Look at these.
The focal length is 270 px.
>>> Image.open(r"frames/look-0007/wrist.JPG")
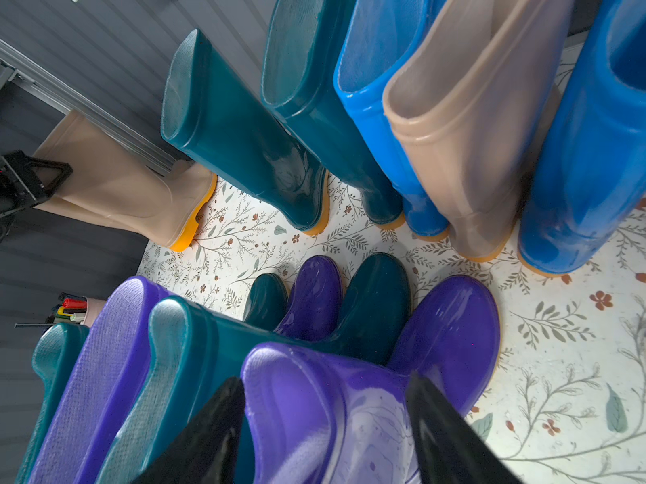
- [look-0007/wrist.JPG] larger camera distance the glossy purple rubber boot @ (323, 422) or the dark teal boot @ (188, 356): the dark teal boot
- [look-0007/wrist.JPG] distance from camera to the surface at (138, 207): 21.8 inches
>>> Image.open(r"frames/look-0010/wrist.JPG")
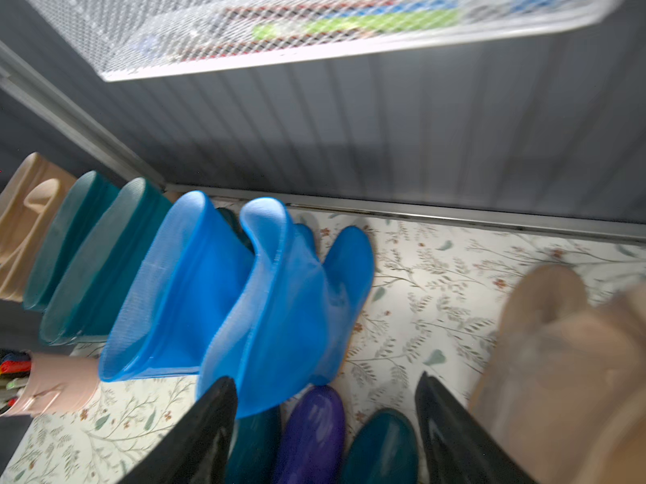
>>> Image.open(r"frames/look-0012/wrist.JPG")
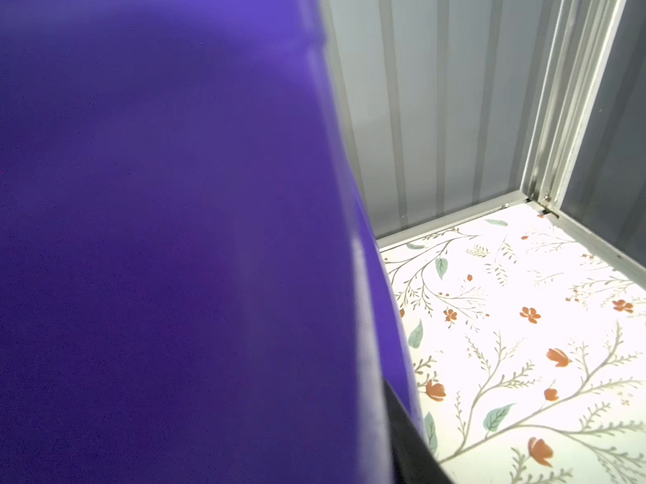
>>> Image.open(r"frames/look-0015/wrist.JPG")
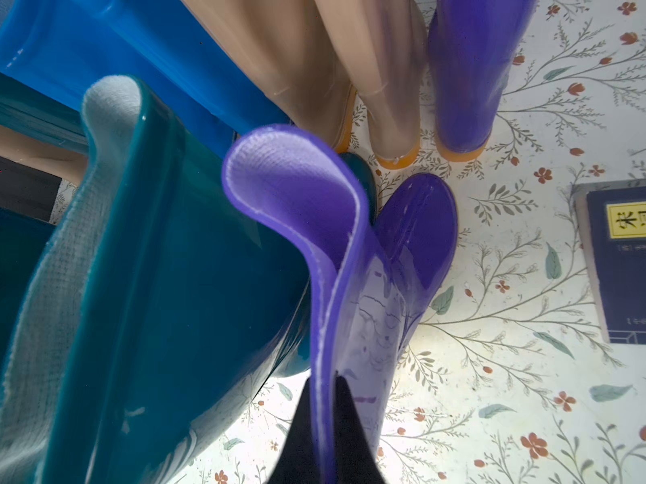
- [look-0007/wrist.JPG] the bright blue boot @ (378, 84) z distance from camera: 5.4 inches
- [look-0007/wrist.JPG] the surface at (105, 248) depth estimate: 28.0 inches
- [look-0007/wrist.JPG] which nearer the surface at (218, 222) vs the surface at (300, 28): the surface at (300, 28)
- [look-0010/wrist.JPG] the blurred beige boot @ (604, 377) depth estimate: 5.8 inches
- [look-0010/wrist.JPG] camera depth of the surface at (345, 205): 21.9 inches
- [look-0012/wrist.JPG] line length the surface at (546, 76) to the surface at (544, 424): 13.4 inches
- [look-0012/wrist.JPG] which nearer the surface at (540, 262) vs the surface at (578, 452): the surface at (578, 452)
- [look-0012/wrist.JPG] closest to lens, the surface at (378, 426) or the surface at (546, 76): the surface at (378, 426)
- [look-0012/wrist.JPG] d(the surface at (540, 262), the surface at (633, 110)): 6.5 inches
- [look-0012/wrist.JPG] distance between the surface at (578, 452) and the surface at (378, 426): 8.6 inches
